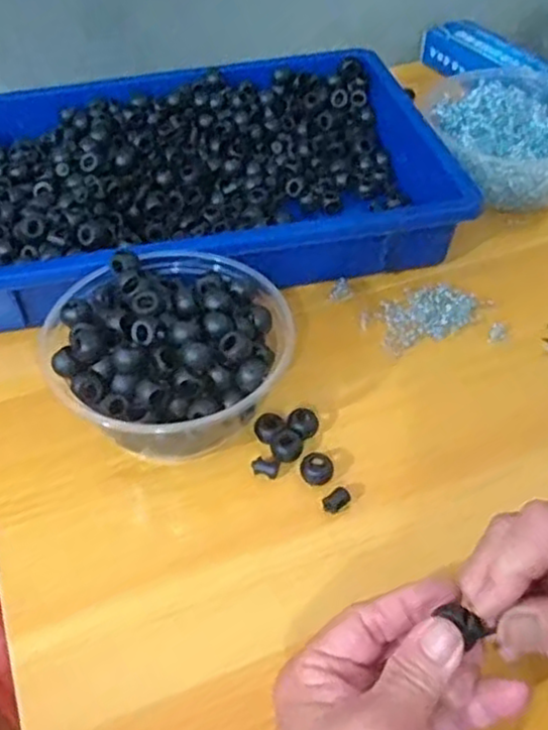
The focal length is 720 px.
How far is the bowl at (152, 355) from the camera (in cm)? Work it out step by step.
Opposite edges: (39, 354), (294, 354)
Actual size ≈ 14.4 cm
Size in pixels = 294 − 39 = 255 px
Distance = focal length × actual size / size in pixels = 720 × 14.4 / 255 = 40.7 cm
